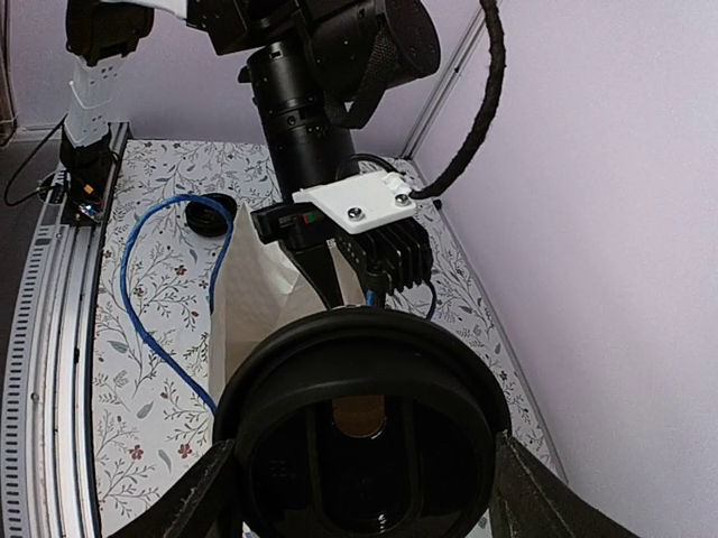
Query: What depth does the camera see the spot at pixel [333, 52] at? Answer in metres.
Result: ~0.183 m
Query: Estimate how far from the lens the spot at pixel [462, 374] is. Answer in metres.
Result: ~0.099 m
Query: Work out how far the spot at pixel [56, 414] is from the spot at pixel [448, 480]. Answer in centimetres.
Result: ~50.7 cm
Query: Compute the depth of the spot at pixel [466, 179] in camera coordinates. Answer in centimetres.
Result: ~84.2 cm
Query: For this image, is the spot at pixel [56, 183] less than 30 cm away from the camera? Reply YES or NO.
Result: NO
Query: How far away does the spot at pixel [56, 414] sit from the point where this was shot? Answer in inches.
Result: ~14.0 in
